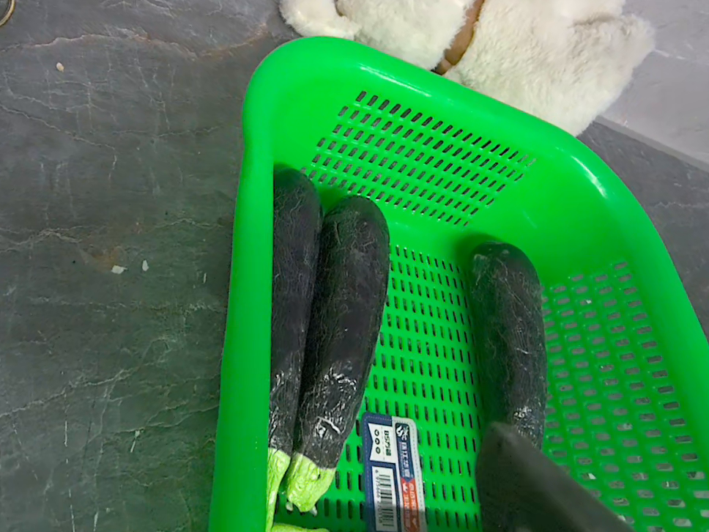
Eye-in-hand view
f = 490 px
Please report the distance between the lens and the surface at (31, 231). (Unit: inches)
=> Maybe 8.5 in.
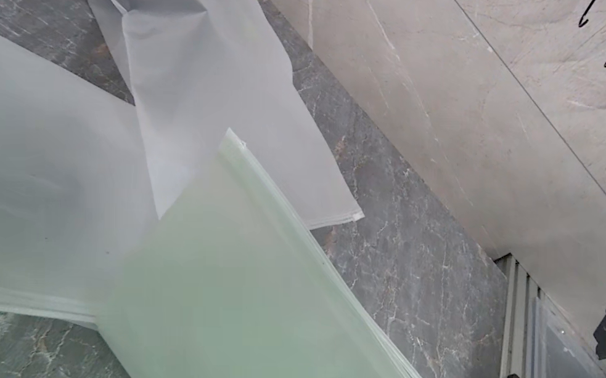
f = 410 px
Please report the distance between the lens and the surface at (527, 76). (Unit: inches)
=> Maybe 21.3 in.
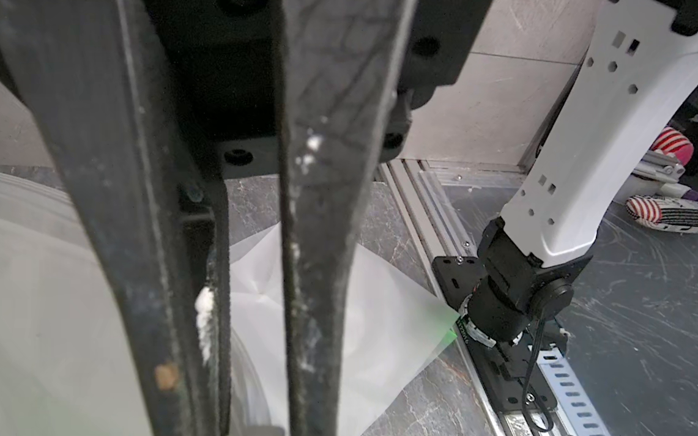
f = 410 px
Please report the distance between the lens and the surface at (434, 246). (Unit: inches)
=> Maybe 23.8 in.
